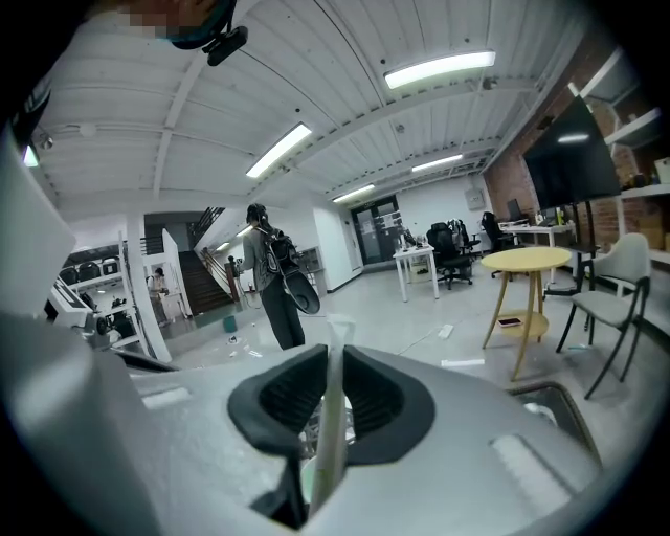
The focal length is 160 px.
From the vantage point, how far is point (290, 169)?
245.3cm

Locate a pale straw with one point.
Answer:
(335, 362)

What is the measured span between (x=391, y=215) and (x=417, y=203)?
0.887m

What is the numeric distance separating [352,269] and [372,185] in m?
2.710

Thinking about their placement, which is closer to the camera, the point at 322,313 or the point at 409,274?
the point at 322,313

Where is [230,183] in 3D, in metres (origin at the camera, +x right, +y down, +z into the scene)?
(-2.132, -1.712, 2.625)

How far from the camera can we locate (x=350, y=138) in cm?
232.0

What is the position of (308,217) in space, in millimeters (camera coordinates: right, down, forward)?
(-743, -1363, 4071)

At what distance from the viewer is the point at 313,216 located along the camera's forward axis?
13.134 feet

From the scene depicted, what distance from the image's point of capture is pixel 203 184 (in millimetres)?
2287

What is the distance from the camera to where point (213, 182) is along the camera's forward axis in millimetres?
2365

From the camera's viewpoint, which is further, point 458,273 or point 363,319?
point 458,273

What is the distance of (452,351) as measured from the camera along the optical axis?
3.369ft

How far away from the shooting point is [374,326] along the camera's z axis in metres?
1.883

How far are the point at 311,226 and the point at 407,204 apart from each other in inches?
118.70

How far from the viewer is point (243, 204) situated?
3255 mm

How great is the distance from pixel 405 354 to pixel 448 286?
5.760 ft

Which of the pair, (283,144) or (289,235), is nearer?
(283,144)
